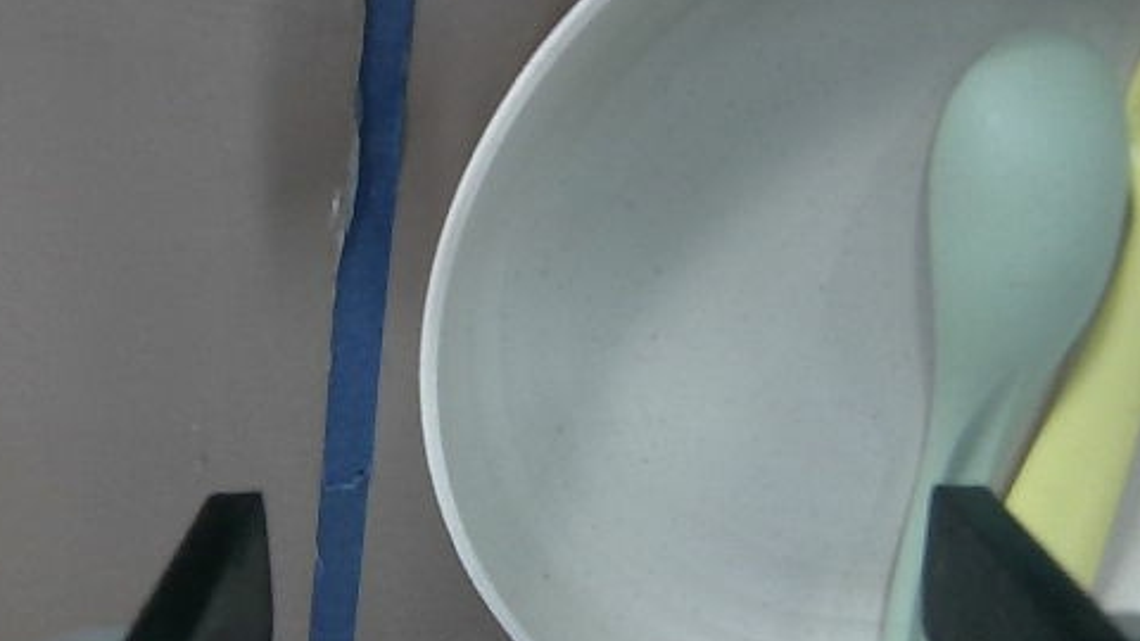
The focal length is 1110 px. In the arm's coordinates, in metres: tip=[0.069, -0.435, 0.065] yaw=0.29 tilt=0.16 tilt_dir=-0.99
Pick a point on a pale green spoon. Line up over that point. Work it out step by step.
Pale green spoon: at (1031, 155)
Spot straight below the gripper: (564, 324)
Offset right in the picture ≈ 0.082 m
Offset up in the picture ≈ 0.036 m
Picture right, in the arm's axes = (cos(yaw), sin(yaw)) = (cos(0.29), sin(0.29)) = (0.958, 0.286)
Picture up, in the arm's axes = (-sin(yaw), cos(yaw)) = (-0.286, 0.958)
Move = offset right · picture right + offset up · picture up = 0.082 · (0.958, 0.286) + 0.036 · (-0.286, 0.958) = (0.068, 0.058) m
Goal = tip + move = (0.069, -0.435) + (0.068, 0.058) = (0.137, -0.377) m
Length of the move = √(0.068² + 0.058²) = 0.089 m
Lined up already (within 0.02 m)? 0.089 ≥ 0.02, so no
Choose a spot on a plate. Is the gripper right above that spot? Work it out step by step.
Plate: at (678, 321)
Spot straight below the gripper: (564, 324)
Offset right in the picture ≈ 0.023 m
Offset up in the picture ≈ -0.001 m
Picture right, in the arm's axes = (cos(yaw), sin(yaw)) = (cos(0.29), sin(0.29)) = (0.958, 0.286)
Picture up, in the arm's axes = (-sin(yaw), cos(yaw)) = (-0.286, 0.958)
Move = offset right · picture right + offset up · picture up = 0.023 · (0.958, 0.286) + (-0.001) · (-0.286, 0.958) = (0.022, 0.006) m
Goal = tip + move = (0.069, -0.435) + (0.022, 0.006) = (0.091, -0.429) m
Length of the move = √(0.022² + 0.006²) = 0.023 m
Lined up (within 0.02 m)? 0.023 ≥ 0.02, so no
